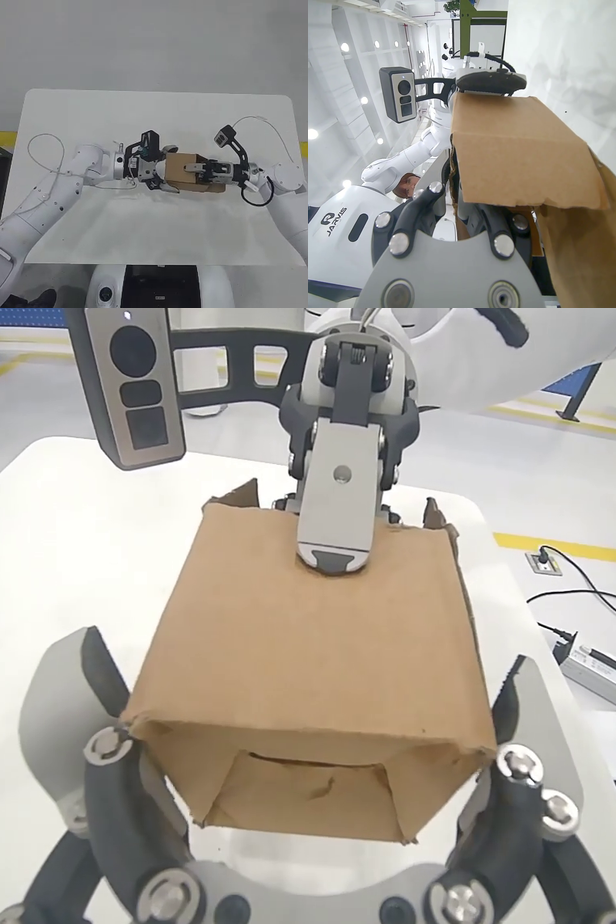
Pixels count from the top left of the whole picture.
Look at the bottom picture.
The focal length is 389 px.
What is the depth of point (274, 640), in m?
0.094
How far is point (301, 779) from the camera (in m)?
0.117
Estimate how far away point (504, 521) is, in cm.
173.2
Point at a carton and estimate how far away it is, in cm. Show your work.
Location: (317, 647)
Edge pixels: (145, 657), (487, 692)
Span in the image = √((487 − 145)² + (692 − 657)²) = 344 px
Physical span ≈ 8.0 cm
Depth = focal length × physical span ÷ span in the image = 389 × 8.0 ÷ 344 = 9.0 cm
